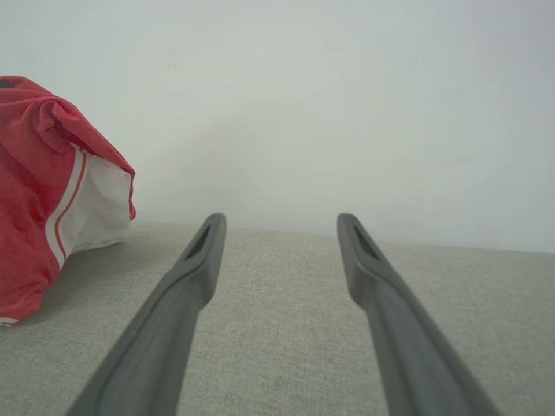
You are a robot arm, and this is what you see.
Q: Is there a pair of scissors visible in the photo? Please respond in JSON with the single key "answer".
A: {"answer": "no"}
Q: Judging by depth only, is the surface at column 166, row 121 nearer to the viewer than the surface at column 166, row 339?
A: no
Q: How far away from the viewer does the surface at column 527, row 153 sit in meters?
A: 0.461 m
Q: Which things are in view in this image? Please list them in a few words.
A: Red and white fabric, two gripper fingers, grey surface, pale wall
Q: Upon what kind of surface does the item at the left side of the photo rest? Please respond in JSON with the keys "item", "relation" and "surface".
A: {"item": "red and white fabric", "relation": "on", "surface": "grey textured surface"}
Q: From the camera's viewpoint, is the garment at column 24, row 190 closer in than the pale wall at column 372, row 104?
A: yes
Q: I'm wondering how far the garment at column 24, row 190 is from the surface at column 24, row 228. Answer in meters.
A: 0.035 m
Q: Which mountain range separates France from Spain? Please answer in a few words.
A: The Pyrenees
